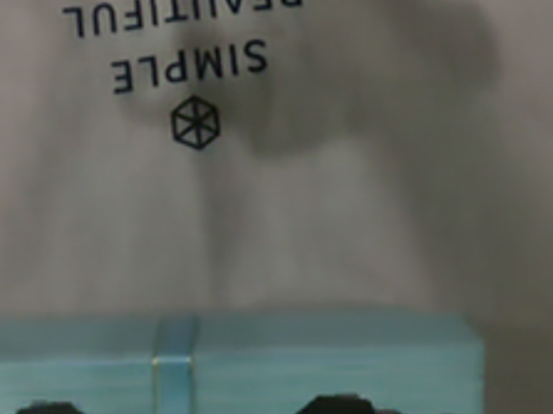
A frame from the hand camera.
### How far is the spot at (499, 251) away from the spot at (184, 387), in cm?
Roughly 15 cm in a straight line.

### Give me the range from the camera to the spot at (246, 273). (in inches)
It's roughly 15 in from the lens.

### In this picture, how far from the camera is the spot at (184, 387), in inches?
It's roughly 11 in from the lens.

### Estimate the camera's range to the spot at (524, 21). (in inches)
It's about 15 in away.

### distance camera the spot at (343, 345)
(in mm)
Roughly 286 mm from the viewpoint.

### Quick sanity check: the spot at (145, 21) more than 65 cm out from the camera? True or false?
False

